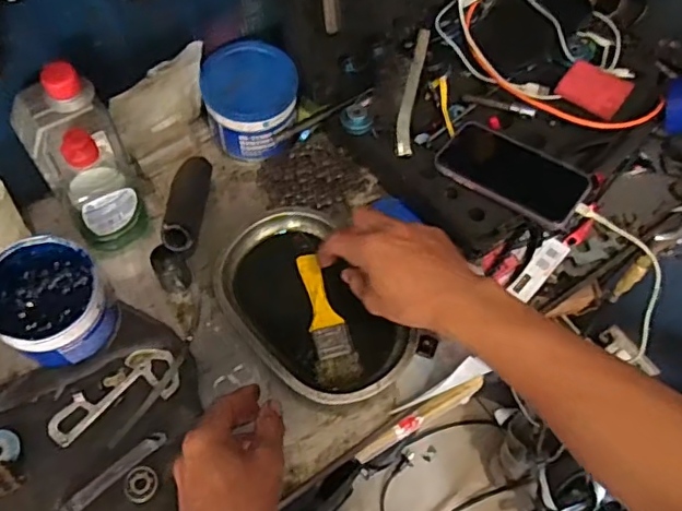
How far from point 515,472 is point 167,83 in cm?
97.9

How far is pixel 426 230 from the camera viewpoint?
20.36 inches

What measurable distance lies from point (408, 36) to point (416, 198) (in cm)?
21.0

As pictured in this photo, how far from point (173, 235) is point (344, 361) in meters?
0.204

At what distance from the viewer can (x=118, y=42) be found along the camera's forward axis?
58.9cm

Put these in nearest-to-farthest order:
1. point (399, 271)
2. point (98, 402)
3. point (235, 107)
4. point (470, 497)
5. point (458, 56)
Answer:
point (399, 271) → point (98, 402) → point (235, 107) → point (458, 56) → point (470, 497)

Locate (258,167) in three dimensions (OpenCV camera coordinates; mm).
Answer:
(-97, -103, 719)

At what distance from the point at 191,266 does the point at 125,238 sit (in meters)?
0.079

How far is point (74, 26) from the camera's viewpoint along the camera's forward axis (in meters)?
0.556

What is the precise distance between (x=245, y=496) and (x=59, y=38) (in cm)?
43.4

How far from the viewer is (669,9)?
0.785m

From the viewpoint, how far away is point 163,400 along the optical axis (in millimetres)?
580

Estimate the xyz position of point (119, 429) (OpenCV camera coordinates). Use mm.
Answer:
(-208, 163, 576)

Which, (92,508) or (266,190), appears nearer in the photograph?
(92,508)

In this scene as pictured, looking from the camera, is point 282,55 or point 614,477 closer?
point 614,477

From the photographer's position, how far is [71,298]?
59.7cm

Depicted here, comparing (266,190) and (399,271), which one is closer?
(399,271)

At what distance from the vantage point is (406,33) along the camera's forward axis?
76.0 cm

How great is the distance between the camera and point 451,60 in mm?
733

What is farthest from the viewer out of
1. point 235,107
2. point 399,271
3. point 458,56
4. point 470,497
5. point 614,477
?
point 470,497

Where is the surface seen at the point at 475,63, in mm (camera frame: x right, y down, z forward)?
(159, -225, 722)

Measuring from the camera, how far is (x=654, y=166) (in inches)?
28.67

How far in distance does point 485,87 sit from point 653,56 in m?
0.242
